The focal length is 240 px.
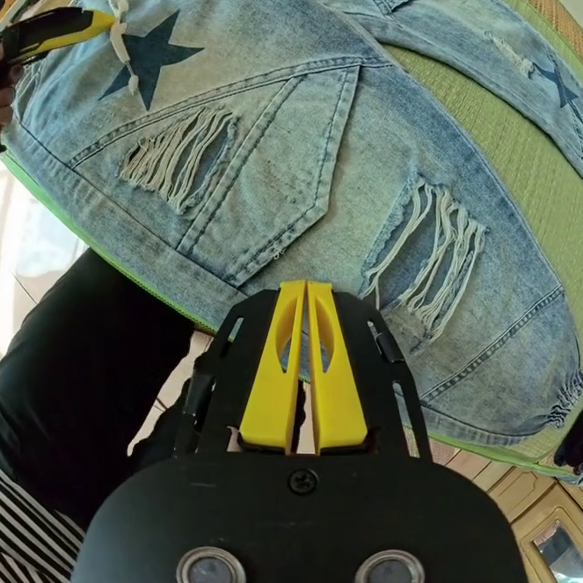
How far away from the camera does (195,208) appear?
0.126 metres

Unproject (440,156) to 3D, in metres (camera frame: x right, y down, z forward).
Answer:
(0.090, -0.083, 0.120)

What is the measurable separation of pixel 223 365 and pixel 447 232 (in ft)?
0.459

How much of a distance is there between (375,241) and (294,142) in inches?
2.82

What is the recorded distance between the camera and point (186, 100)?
0.377ft

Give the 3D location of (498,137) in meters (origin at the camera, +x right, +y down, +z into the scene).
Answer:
(0.147, -0.111, 0.116)

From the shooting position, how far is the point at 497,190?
0.396 feet

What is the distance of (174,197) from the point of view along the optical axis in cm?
12.4

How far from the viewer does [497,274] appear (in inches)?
5.20

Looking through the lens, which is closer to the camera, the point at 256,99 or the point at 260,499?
the point at 260,499

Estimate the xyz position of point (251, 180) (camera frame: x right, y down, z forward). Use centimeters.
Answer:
(-2.2, -5.9, 12.4)

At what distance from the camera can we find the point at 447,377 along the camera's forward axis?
146 millimetres

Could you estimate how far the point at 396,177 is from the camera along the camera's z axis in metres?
0.125

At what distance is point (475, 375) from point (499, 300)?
0.195 feet

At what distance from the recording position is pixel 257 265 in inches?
5.16

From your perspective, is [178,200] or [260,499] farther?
[178,200]

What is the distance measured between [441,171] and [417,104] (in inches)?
1.83

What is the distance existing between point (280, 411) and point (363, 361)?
31mm

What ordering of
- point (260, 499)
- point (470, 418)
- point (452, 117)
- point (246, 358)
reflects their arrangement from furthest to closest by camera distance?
point (470, 418) > point (452, 117) > point (246, 358) > point (260, 499)

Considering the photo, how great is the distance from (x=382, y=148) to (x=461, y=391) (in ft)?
0.582

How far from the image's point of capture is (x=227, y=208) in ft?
0.416

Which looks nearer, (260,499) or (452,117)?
(260,499)

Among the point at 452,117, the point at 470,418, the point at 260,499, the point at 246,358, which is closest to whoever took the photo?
the point at 260,499
